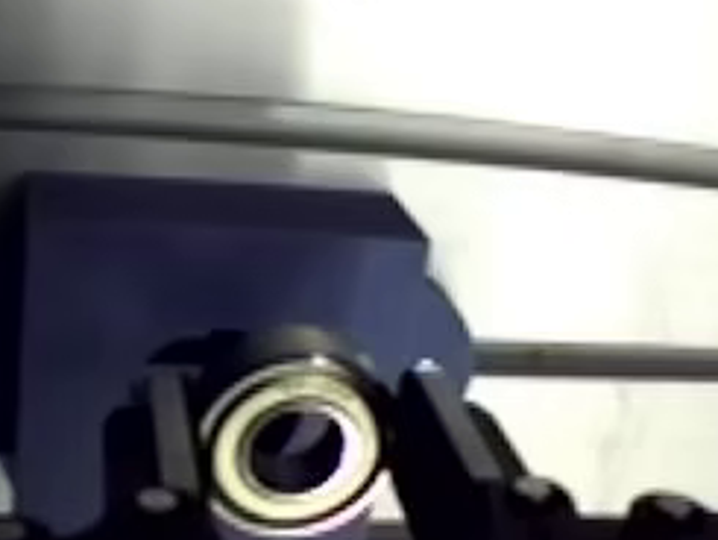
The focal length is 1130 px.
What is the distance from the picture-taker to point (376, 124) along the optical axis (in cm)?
22.9

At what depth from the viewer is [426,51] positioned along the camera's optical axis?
220 millimetres

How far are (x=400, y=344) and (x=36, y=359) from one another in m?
0.069

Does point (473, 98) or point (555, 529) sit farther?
point (473, 98)

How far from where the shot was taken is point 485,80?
0.226m

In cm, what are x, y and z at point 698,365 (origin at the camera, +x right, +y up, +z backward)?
(8.8, -2.3, -27.9)

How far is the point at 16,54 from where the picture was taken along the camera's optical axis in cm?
19.9

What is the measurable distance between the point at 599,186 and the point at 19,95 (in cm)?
12.5

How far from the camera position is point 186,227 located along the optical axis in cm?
19.6

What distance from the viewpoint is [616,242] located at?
25.2 cm

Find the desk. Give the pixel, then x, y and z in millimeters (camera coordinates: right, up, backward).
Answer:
(678,98), at (72, 37, -241)

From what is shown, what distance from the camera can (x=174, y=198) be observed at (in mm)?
206

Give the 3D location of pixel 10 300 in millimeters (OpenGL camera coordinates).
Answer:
(-64, -6, -199)

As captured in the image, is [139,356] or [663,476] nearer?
[139,356]

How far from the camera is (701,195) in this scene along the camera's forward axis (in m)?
0.253

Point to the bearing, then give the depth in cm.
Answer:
(294, 447), 18.6 cm

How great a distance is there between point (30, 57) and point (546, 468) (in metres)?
0.157

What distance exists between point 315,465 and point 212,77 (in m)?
0.076

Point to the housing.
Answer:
(153, 289)
